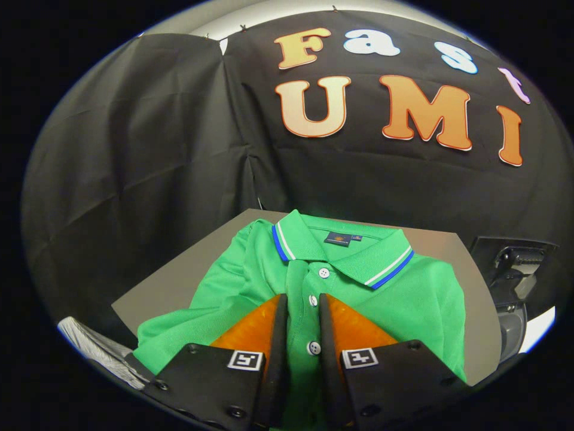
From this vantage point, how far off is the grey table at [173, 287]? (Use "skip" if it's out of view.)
about 21.6 cm
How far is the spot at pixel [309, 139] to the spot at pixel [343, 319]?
about 89.0 cm
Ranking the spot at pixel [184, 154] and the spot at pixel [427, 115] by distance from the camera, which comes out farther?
the spot at pixel [184, 154]
